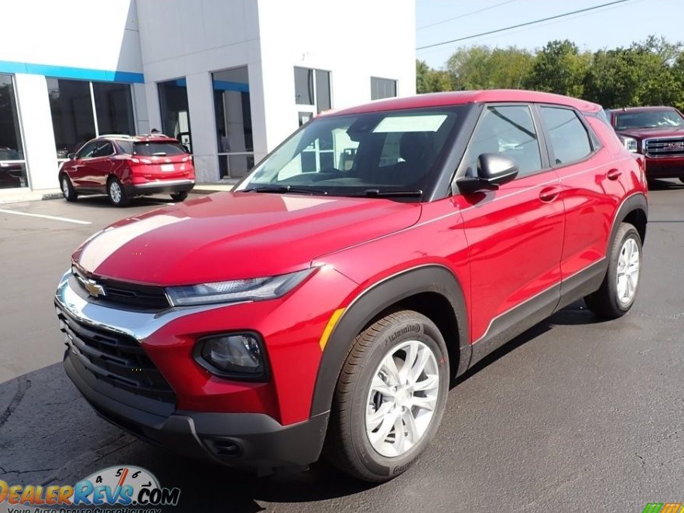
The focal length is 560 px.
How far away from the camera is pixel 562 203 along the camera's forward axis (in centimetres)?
362

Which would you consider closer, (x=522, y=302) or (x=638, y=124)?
(x=522, y=302)

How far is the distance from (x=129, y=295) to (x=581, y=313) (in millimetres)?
3966

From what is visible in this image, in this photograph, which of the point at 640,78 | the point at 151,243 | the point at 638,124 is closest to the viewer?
the point at 151,243

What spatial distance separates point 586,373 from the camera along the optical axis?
3.73 meters

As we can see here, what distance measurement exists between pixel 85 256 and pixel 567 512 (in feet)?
8.18

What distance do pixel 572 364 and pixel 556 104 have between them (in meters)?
1.87

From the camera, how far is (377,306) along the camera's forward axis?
2358mm

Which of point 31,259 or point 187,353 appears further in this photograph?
point 31,259

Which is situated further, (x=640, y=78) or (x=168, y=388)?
(x=640, y=78)

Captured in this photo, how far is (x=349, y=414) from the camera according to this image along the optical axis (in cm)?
231

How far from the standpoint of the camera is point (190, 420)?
2.11 meters

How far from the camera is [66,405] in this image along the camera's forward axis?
11.8ft

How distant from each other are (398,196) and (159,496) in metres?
1.85

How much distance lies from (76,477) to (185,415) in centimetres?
110

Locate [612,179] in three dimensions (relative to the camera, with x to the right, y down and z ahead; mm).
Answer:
(2050, -581, 4257)

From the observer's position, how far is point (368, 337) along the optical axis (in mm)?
2393

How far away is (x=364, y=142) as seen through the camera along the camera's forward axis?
3508 millimetres

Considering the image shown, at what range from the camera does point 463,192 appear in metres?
2.94

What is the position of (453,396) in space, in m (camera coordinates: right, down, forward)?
(0.70, 0.87, 3.49)

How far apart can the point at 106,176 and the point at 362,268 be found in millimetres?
13214

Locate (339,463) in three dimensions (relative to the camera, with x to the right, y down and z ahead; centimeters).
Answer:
(-1, 89, 241)

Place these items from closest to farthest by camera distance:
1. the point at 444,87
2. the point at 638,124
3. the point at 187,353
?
the point at 187,353
the point at 638,124
the point at 444,87
